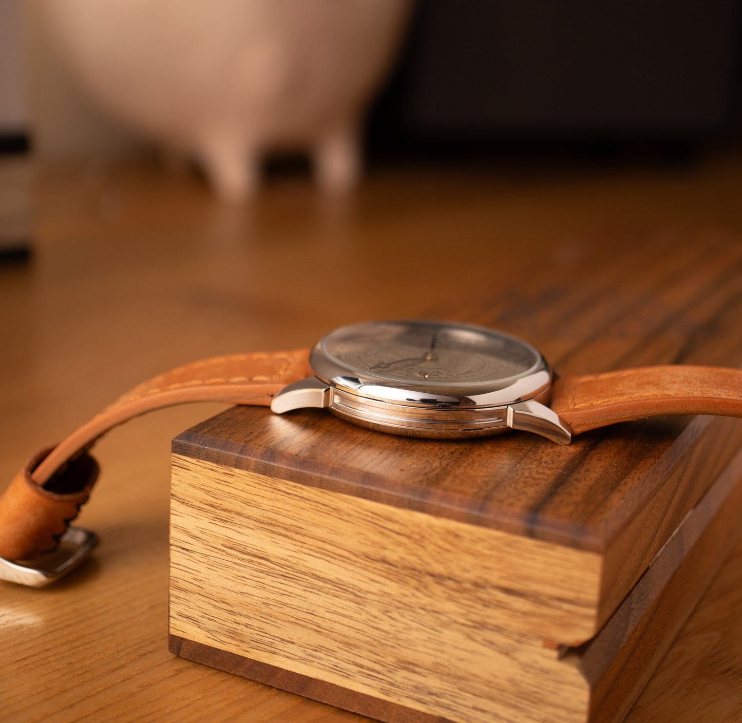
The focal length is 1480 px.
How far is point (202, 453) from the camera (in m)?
0.224
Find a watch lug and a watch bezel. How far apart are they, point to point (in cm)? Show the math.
Watch lug: pixel (538, 421), depth ~ 22.8 cm
Watch bezel: pixel (434, 391), depth ~ 22.5 cm
Difference across the image ~ 1.7 cm
Depth difference = 22.8 - 22.5 = 0.3 cm
Distance = sqrt(difference across the image**2 + depth difference**2) = sqrt(1.7**2 + 0.3**2) = 1.7 cm
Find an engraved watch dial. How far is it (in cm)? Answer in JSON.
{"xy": [429, 353], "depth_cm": 25.0}
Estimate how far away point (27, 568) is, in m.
0.252
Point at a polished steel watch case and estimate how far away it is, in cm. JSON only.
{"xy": [429, 396], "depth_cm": 22.4}
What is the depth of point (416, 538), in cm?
21.3
